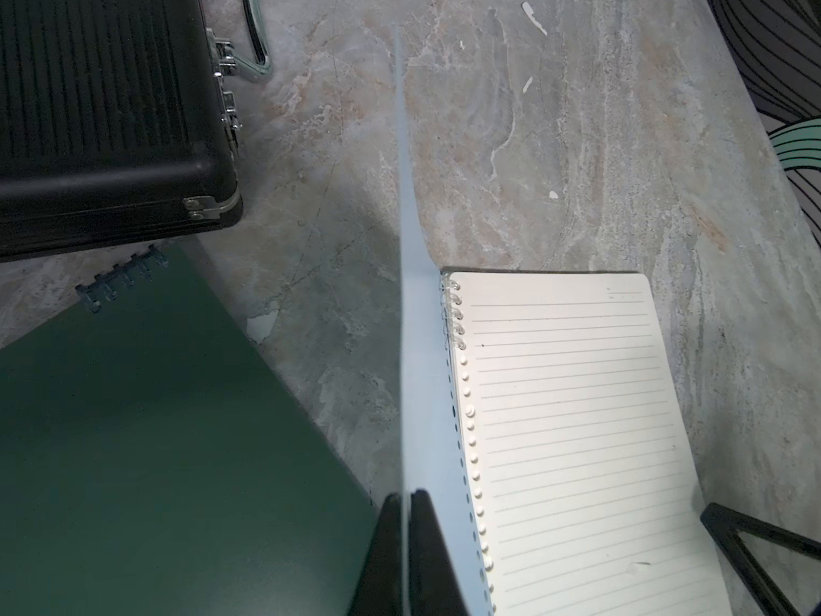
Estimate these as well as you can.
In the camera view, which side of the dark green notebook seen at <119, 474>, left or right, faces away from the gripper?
Left.
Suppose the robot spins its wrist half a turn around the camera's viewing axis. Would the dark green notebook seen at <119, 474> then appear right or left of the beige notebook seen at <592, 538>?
Right.
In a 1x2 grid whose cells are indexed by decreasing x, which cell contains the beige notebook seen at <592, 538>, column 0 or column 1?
Column 0.
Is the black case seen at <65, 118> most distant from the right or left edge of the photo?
Right.
